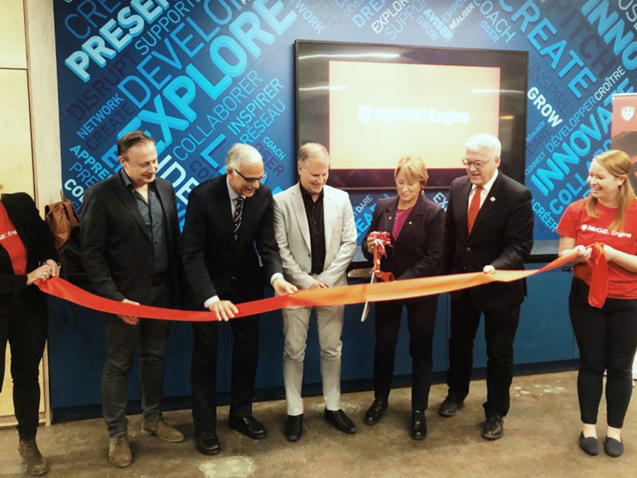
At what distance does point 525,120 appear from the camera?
14.2ft

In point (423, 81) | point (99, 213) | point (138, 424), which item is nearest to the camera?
point (99, 213)

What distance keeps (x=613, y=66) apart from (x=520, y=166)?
3.86ft

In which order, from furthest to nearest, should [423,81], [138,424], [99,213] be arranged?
[423,81]
[138,424]
[99,213]

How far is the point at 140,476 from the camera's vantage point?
2805 mm

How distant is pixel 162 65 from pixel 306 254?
1.70 m

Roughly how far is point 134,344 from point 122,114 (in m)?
1.60

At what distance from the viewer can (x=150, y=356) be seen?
306 cm

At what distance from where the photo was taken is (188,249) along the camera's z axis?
2.83m

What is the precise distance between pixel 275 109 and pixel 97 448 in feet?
7.91

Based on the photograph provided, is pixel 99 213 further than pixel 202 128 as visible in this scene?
No

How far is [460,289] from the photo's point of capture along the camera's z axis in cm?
318

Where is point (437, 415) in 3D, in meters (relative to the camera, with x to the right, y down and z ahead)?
(0.74, 1.10, 3.46)

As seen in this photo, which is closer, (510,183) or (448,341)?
(510,183)

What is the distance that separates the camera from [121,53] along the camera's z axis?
3620 millimetres

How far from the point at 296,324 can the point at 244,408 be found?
1.90 feet

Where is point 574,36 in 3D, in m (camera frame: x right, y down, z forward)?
(2.03, -1.60, 4.39)

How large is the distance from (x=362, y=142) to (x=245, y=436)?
7.16ft

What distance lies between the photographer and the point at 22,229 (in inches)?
104

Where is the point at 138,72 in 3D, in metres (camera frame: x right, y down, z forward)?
(-1.18, -1.09, 3.67)

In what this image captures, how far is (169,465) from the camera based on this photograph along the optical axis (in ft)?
9.52

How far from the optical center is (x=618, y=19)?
4450 millimetres

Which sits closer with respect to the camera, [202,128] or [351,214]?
[351,214]
